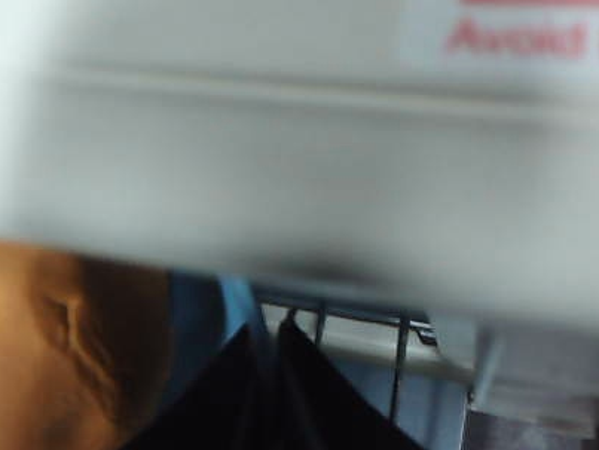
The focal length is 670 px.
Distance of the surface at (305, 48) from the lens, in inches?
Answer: Around 2.4 in.
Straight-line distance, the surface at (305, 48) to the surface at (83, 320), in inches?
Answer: Around 2.8 in.
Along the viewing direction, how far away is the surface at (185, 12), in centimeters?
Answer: Around 6.4 cm.
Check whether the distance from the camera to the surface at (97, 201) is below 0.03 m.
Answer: No.
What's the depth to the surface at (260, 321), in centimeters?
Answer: Around 12.4 cm.
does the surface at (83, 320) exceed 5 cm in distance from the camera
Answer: Yes.
